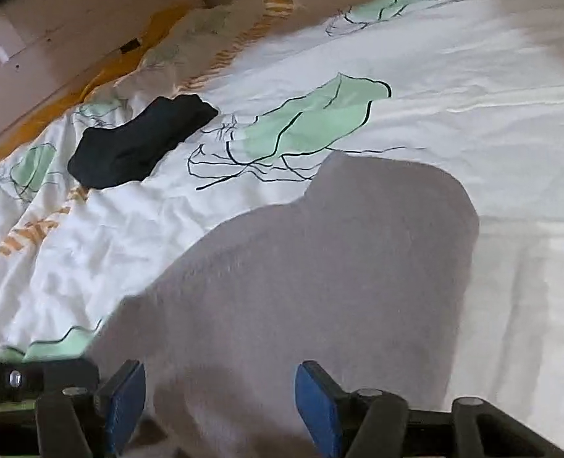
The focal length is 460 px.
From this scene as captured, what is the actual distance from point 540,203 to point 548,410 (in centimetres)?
16.2

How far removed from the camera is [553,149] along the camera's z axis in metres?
0.330

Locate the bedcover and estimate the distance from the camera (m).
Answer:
(522,107), 0.394 m

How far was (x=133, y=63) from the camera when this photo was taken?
123.9 centimetres

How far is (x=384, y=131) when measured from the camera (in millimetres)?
472

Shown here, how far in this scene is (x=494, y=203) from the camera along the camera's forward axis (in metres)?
0.309

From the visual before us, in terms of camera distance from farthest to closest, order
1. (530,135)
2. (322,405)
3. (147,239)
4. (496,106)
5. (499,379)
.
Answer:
(147,239) → (496,106) → (530,135) → (499,379) → (322,405)

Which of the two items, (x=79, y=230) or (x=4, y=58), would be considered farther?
(x=4, y=58)

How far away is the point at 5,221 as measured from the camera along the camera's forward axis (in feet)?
2.377

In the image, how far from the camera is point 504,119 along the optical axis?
1.290 feet

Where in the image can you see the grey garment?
(325,280)

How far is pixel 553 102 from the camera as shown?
378 millimetres

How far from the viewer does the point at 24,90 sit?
3.529 ft

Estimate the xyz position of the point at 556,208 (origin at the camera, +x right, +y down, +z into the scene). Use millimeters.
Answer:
(188, -17, 273)

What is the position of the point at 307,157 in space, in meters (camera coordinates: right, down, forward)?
(0.029, -0.078, 0.501)

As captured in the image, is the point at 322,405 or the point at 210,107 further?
the point at 210,107

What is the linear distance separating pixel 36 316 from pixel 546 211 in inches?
19.37

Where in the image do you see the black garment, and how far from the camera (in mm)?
(146, 141), 691 mm

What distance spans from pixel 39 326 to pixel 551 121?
0.542m

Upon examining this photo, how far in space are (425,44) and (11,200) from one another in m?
0.774
